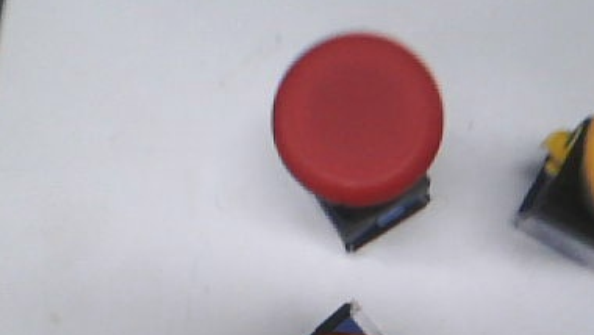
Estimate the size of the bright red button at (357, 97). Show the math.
Actual size ≈ 3.9 cm
Endpoints: (357, 35), (357, 205)
Size in the image = 205 − 35 = 170 px
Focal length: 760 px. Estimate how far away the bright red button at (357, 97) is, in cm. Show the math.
Depth = focal length × actual size ÷ size in the image = 760 × 3.9 ÷ 170 = 17.4 cm
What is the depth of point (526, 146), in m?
0.25
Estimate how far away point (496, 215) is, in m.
0.24
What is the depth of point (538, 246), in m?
0.24
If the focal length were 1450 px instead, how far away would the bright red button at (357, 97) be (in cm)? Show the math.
Depth = focal length × actual size ÷ size in the image = 1450 × 3.9 ÷ 170 = 33.3 cm
